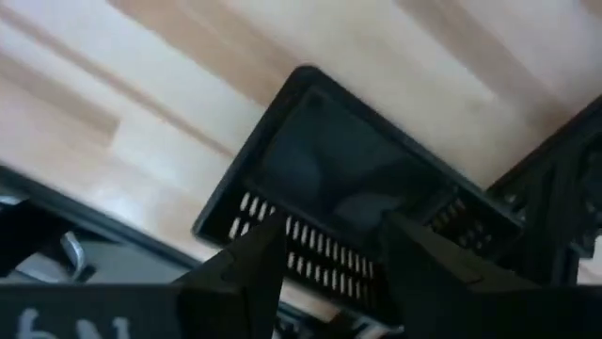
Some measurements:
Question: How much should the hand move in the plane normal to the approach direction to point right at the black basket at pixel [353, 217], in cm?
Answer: Right by 2.4 centimetres, down by 4.9 centimetres.

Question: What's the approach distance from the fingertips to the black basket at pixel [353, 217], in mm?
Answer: 92 millimetres.

